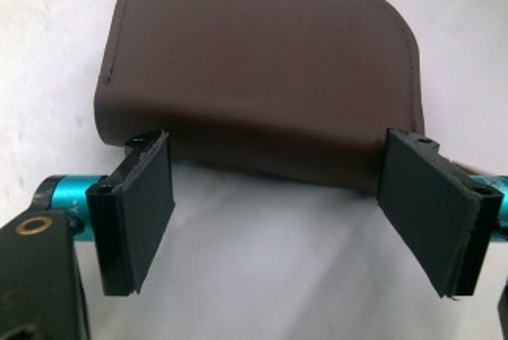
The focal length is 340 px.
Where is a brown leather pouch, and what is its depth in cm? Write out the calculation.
Location: (261, 60)
Opposite edges: (108, 42), (420, 99)
Size in the image = √((420 − 108)² + (99 − 42)²) = 317 px
Actual size ≈ 9.5 cm
Distance = focal length × actual size / size in the image = 340 × 9.5 / 317 = 10.2 cm
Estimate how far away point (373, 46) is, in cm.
11.4
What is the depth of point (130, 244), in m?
0.069
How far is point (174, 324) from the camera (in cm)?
9.6
